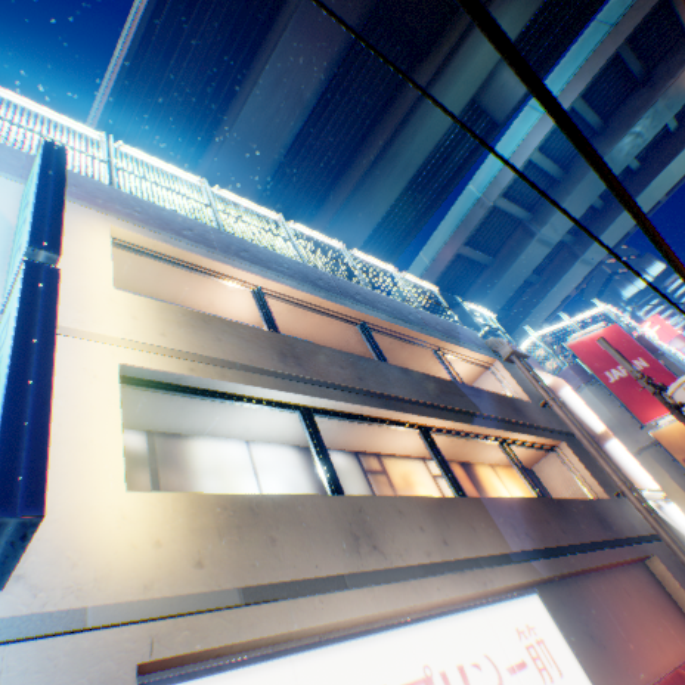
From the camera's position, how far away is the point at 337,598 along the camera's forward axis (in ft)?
15.9

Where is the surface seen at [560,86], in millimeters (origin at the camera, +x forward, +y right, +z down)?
(25560, 11995, -14133)

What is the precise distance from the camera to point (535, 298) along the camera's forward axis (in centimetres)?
3471

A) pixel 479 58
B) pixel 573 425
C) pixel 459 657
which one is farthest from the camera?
pixel 479 58

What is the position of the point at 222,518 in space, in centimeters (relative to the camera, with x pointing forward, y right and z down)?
(469, -118, 172)

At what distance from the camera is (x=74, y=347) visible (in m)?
5.11

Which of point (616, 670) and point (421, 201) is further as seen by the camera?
point (421, 201)

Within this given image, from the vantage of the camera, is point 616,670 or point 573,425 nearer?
point 616,670

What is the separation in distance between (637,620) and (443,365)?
6.92 meters

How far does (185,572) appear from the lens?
4102 mm

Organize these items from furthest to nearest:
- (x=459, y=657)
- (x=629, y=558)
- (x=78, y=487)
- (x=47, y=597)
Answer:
1. (x=629, y=558)
2. (x=459, y=657)
3. (x=78, y=487)
4. (x=47, y=597)

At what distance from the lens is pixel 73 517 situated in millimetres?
3871

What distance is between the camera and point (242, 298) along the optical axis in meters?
9.20

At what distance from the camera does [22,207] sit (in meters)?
6.09

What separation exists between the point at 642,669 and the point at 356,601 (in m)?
5.86

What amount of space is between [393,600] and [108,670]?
295 centimetres

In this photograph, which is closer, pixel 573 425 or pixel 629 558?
pixel 629 558

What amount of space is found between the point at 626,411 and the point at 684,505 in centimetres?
350

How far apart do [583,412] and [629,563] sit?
5753 millimetres

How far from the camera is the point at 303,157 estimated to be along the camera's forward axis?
23024 mm

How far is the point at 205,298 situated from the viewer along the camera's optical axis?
8.88 meters

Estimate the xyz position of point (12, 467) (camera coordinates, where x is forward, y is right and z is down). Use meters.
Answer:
(2.95, -2.05, 0.77)

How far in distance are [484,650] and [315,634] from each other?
2.46 m
